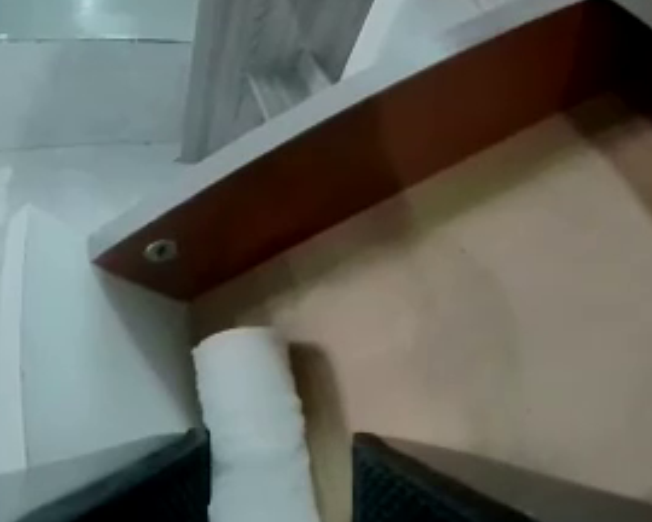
**Compute the depth of the roll located at column 254, row 445 in camera coordinates. Tell me briefly.**
Roughly 94 mm.

**What distance separates the spot at column 585, row 35 from the camera? Answer in a sentence.**
It's roughly 101 mm from the lens.

**Distance, the drawer located at column 563, row 291 to the spot at column 440, row 238? Tell me briefly.**
Roughly 47 mm in a straight line.

**How far into the scene is the drawer located at column 563, row 291, counting from the camera? Tell me briefly.**
About 116 mm.

**For this image, determine the depth of the spot at column 469, row 107. Tell me briefly.**
Maybe 115 mm.

**How far away does the spot at column 496, row 424 sit from the point where this was shot? Answer in a sentence.**
That's 111 mm.

**How far off is the roll located at column 254, row 445 from the spot at column 433, row 276? Tell me briefly.**
Somewhere around 82 mm.

